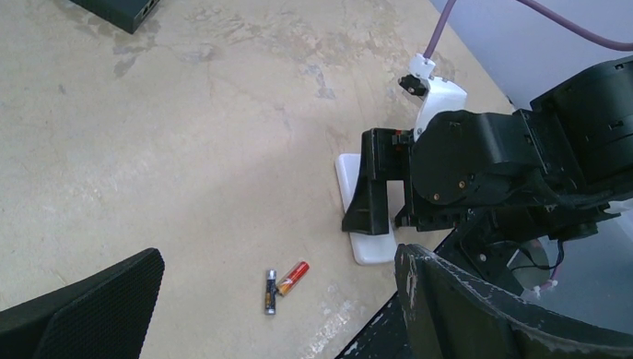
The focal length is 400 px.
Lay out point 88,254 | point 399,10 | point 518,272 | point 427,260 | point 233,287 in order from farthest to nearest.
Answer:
1. point 399,10
2. point 518,272
3. point 233,287
4. point 88,254
5. point 427,260

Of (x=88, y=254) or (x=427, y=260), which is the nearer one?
(x=427, y=260)

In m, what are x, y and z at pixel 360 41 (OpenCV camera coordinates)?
(0.066, -0.206, 0.600)

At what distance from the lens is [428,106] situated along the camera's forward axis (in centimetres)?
37.9

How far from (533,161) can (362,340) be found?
253 millimetres

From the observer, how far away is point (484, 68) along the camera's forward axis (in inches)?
30.51

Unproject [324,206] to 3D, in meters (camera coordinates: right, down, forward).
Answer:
(0.009, 0.031, 0.456)

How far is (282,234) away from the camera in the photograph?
1.372 feet

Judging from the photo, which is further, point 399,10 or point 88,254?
point 399,10

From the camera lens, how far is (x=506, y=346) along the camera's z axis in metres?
0.072

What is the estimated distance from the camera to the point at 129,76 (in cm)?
40.9

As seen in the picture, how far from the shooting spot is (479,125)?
0.249 m

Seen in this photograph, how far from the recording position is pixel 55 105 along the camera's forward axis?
36.4 centimetres

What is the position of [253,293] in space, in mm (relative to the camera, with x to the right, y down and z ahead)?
(-61, 110, 380)

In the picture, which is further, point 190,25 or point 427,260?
point 190,25

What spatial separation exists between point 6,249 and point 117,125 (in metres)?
0.144

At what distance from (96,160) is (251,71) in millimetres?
209

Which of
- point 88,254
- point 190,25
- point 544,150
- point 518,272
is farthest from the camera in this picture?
point 518,272

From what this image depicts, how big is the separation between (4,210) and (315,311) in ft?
0.954

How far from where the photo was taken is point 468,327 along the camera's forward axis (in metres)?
0.088

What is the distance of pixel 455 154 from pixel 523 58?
57.6 cm

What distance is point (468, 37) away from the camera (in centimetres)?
76.8

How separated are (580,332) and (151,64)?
45.0cm
